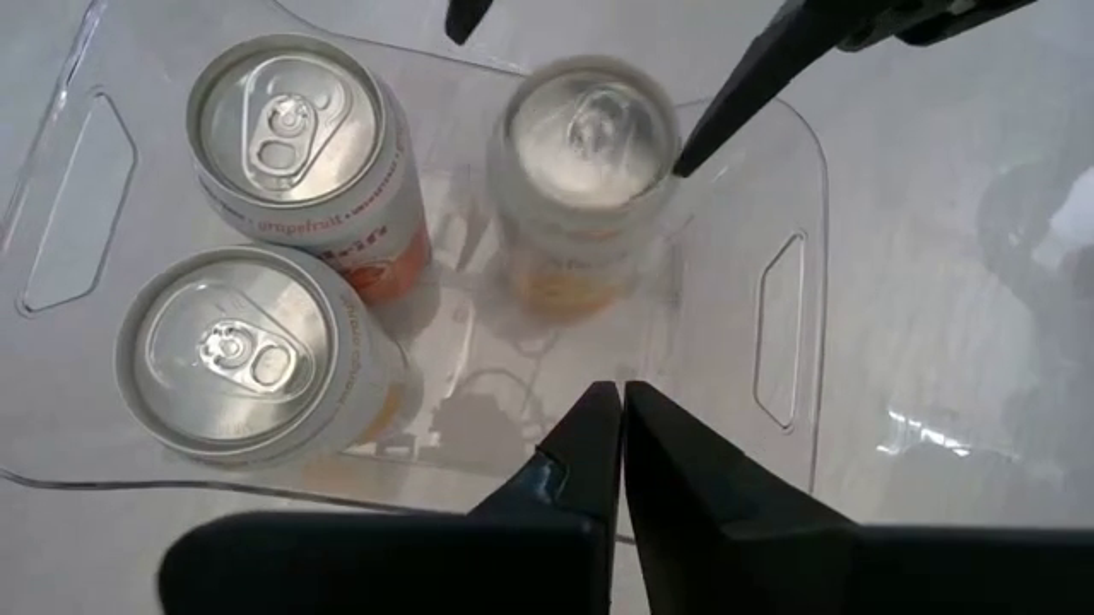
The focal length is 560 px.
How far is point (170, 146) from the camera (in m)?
0.27
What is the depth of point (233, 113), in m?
0.16
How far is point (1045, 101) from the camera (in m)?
0.37
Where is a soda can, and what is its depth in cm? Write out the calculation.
Location: (264, 373)
Edge pixels: (238, 246), (281, 462)
Size in the image = sqrt((281 - 238)^2 + (462 - 246)^2) = 220 px
True size ≈ 5.9 cm
Distance from the camera = focal length * true size / size in the image = 560 * 5.9 / 220 = 15.0 cm
